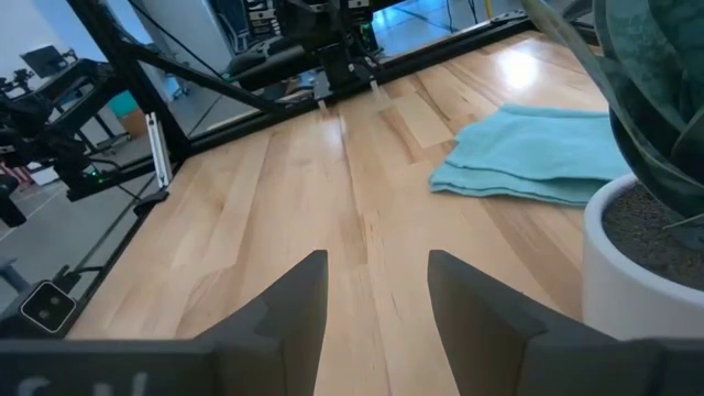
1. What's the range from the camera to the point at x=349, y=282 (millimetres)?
Close to 299 mm.
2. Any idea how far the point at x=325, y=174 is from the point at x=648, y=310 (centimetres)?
That's roughly 37.0 cm.
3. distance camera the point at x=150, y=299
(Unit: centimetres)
I'd say 37.8 cm.
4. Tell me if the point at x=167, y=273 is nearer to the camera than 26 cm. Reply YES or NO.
NO
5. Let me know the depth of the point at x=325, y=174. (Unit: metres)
0.471 m, roughly.
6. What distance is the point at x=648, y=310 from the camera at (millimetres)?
144 mm, roughly.
